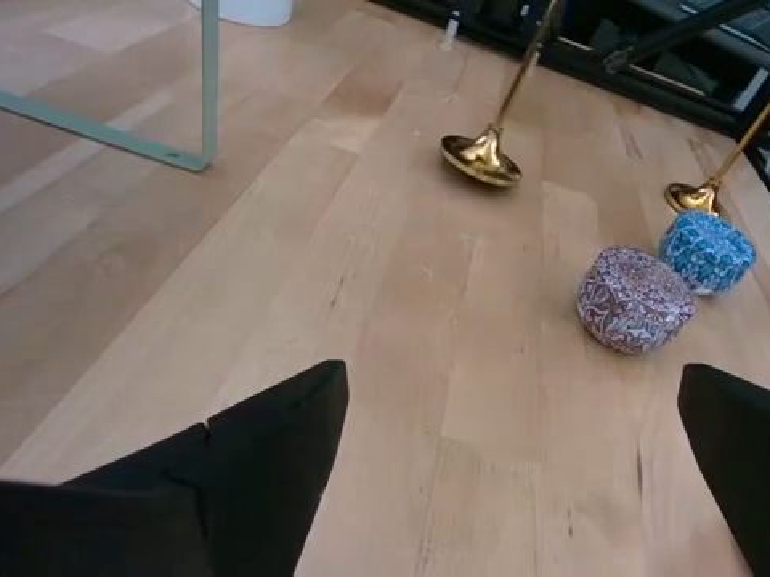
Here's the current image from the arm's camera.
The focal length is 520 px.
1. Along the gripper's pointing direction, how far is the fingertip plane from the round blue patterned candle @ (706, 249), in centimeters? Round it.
For the fingertips to be even with the round blue patterned candle @ (706, 249), the arm must advance 26 cm.
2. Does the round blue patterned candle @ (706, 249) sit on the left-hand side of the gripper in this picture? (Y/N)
N
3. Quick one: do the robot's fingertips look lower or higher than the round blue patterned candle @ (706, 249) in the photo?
The robot's fingertips are lower in the photo.
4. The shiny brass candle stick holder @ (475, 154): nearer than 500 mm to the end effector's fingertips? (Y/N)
Y
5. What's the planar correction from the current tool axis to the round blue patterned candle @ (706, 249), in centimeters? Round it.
Aligning the claw with the round blue patterned candle @ (706, 249) in the gripper's frame takes 16 cm right and 4 cm down.
